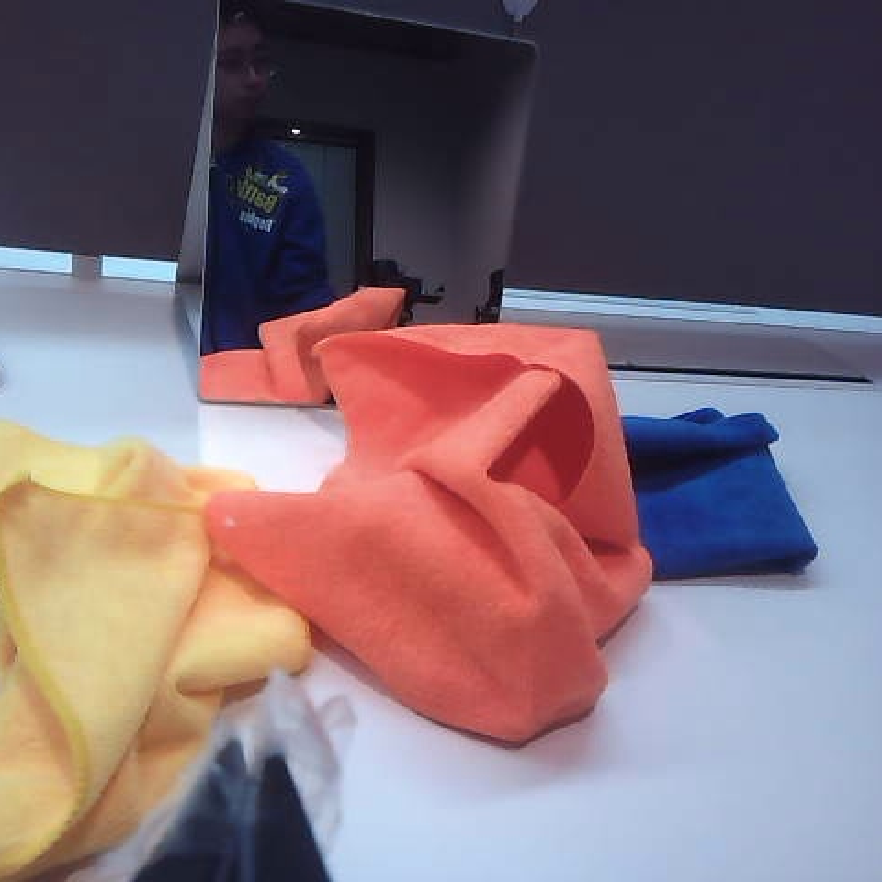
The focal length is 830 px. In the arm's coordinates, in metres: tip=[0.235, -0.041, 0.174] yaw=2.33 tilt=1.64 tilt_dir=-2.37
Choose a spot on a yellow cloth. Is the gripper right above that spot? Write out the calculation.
Yellow cloth: at (76, 625)
Going straight down, the gripper lands: below the picture
Gap right in the picture ≈ -0.065 m
Gap up in the picture ≈ 0.157 m
Picture right, in the arm's axes = (cos(yaw), sin(yaw)) = (cos(2.33), sin(2.33)) = (-0.688, 0.725)
Picture up, in the arm's axes = (-sin(yaw), cos(yaw)) = (-0.725, -0.688)
Move = gap right × picture right + gap up × picture up = -0.065 × (-0.688, 0.725) + 0.157 × (-0.725, -0.688) = (-0.069, -0.155) m
Goal = tip + move = (0.235, -0.041) + (-0.069, -0.155) = (0.166, -0.196) m
Distance to move = √((-0.069)² + (-0.155)²) = 0.170 m
Lined up (within 0.02 m)? 0.170 ≥ 0.02, so no
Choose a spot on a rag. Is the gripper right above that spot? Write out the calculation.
Rag: at (462, 515)
Going straight down, the gripper lands: below the picture
Gap right in the picture ≈ 0.068 m
Gap up in the picture ≈ 0.211 m
Picture right, in the arm's axes = (cos(yaw), sin(yaw)) = (cos(2.33), sin(2.33)) = (-0.688, 0.725)
Picture up, in the arm's axes = (-sin(yaw), cos(yaw)) = (-0.725, -0.688)
Move = gap right × picture right + gap up × picture up = 0.068 × (-0.688, 0.725) + 0.211 × (-0.725, -0.688) = (-0.200, -0.096) m
Goal = tip + move = (0.235, -0.041) + (-0.200, -0.096) = (0.035, -0.137) m
Distance to move = √((-0.200)² + (-0.096)²) = 0.222 m
Lined up (within 0.02 m)? 0.222 ≥ 0.02, so no
